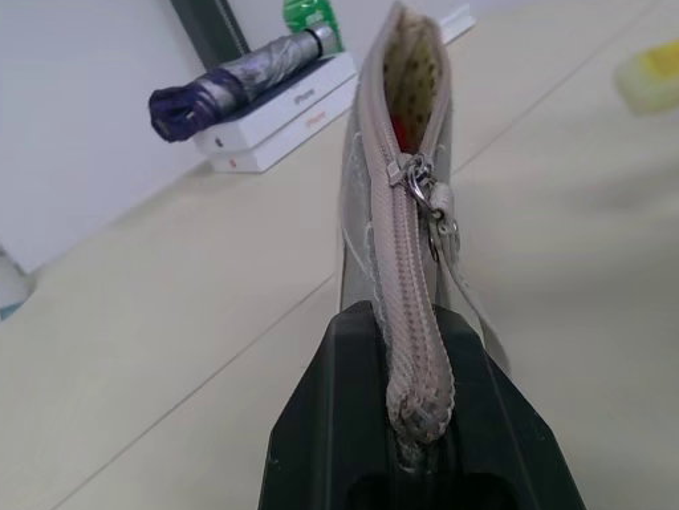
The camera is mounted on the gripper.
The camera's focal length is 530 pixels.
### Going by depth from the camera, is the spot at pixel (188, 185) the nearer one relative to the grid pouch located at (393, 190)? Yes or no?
No

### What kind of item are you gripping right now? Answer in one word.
Pouch

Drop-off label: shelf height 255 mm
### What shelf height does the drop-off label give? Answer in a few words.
255 mm

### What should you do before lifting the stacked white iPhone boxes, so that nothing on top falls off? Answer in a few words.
Take the umbrella off first

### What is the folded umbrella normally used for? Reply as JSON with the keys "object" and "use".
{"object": "umbrella", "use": "keeping off rain or sun"}

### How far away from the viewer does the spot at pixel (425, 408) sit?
Approx. 60 mm

